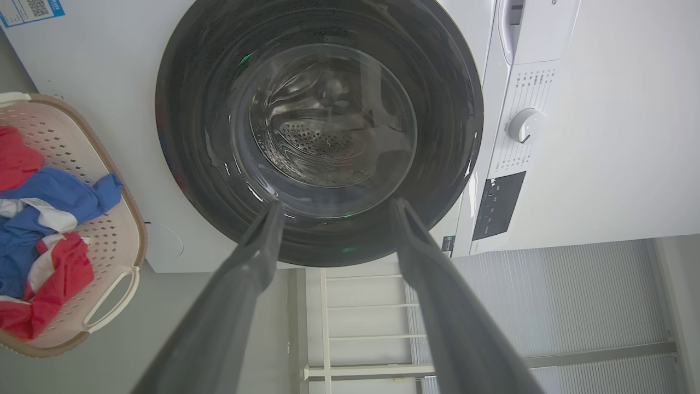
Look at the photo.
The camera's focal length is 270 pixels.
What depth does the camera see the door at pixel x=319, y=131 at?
About 49.2 cm
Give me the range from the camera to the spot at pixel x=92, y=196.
About 38.9 cm
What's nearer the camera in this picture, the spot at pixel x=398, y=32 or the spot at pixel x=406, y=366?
The spot at pixel x=398, y=32
